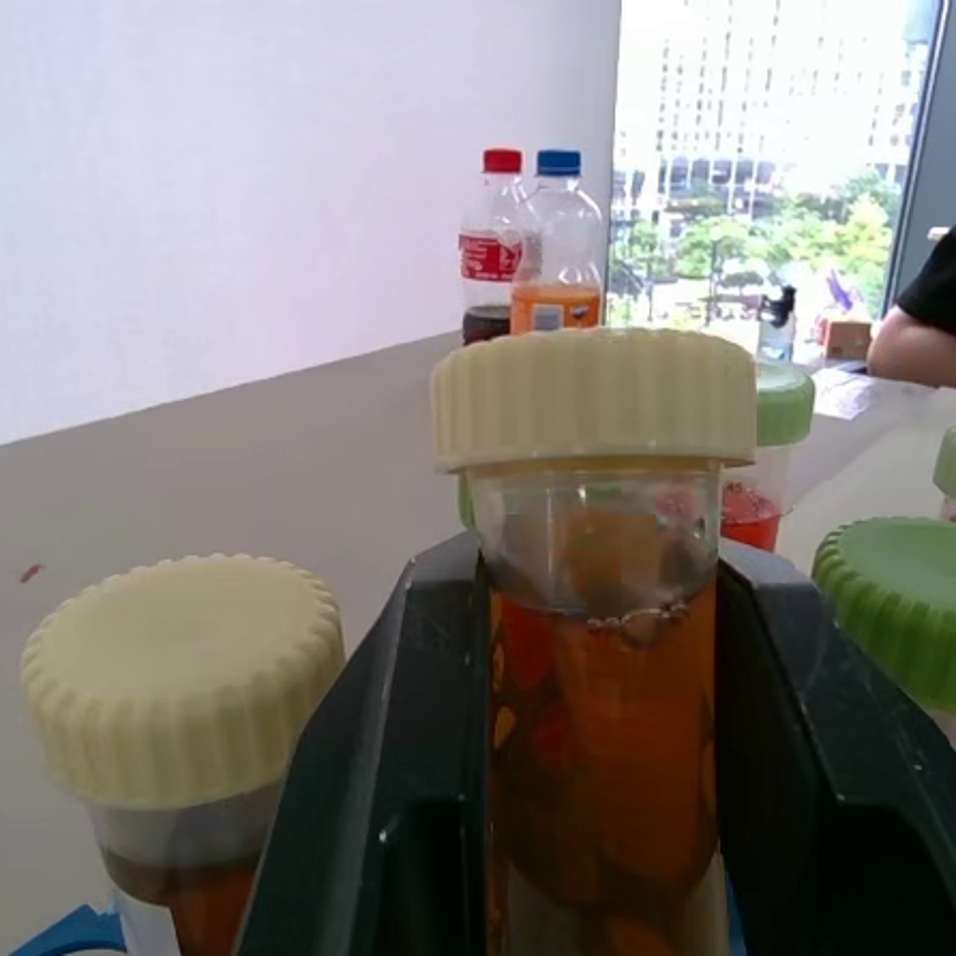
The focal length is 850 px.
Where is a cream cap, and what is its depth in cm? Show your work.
Location: (178, 680)
Opposite edges: (33, 717), (342, 646)
Size in pixels = sqrt((342 - 33)^2 + (717 - 646)^2) = 317 px
True size: about 3.7 cm
Distance from the camera = focal length * true size / size in pixels = 850 * 3.7 / 317 = 9.9 cm
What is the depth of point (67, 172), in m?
0.567
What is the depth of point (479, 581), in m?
0.086
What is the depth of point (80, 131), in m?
0.565
